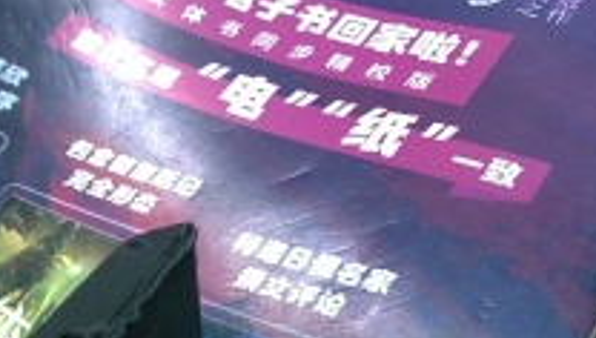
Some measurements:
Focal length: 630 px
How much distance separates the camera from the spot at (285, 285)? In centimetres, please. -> 11.2 cm.
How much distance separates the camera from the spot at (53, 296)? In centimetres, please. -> 12.2 cm.
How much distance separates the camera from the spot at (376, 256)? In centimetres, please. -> 11.1 cm.
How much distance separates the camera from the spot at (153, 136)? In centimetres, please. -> 14.4 cm.
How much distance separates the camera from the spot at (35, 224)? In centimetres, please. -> 13.5 cm.
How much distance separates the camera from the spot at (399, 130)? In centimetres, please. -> 12.7 cm.
